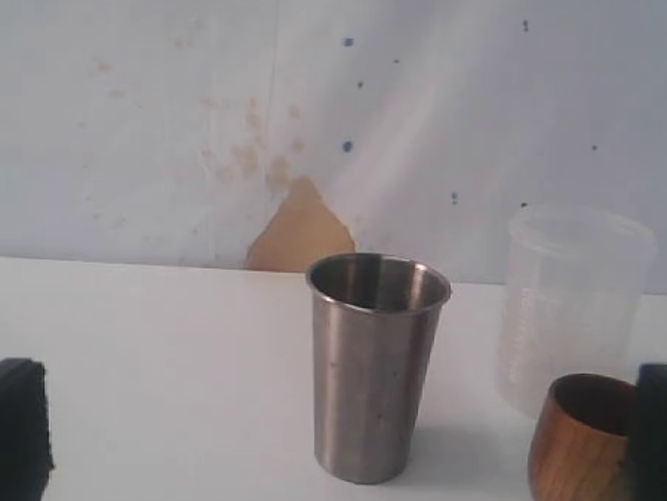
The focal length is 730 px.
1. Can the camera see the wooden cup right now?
yes
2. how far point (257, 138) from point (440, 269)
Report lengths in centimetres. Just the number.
23.6
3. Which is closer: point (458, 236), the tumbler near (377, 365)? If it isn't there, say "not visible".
tumbler near (377, 365)
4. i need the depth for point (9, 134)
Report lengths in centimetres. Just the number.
70.5
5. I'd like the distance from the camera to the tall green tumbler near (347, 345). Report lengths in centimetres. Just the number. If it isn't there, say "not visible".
not visible
